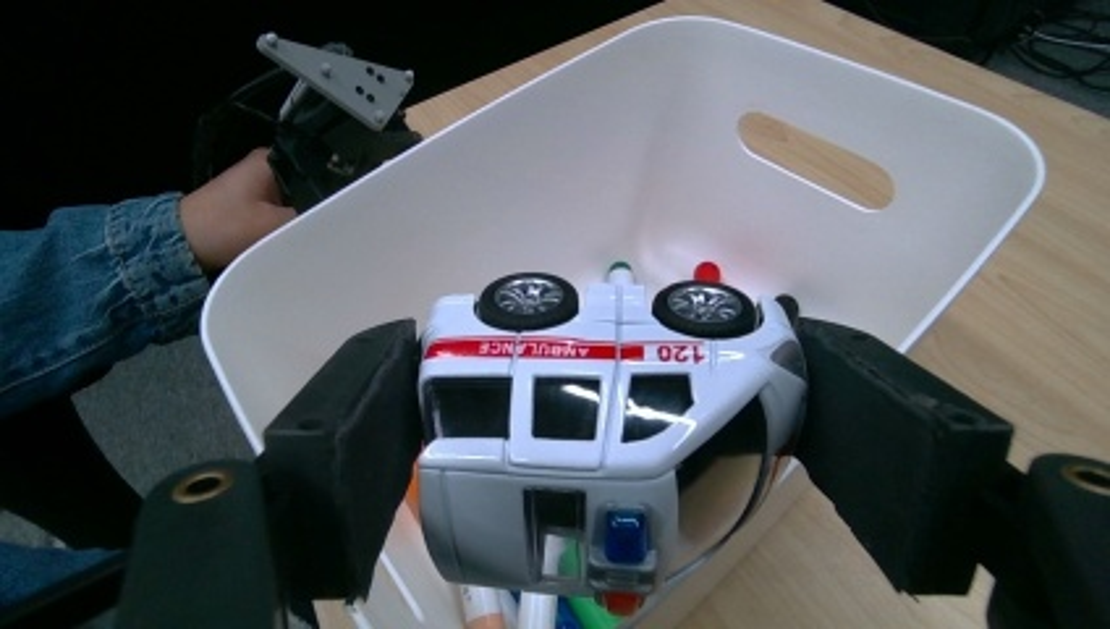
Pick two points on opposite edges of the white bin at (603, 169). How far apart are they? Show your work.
Physical span ≈ 27.7 cm
Edge pixels: (229, 269), (1033, 145)
Span in the image = sqrt((1033 - 229)^2 + (269 - 145)^2) = 814 px
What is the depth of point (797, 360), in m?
0.09
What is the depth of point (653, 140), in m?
0.32
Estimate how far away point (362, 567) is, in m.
0.07
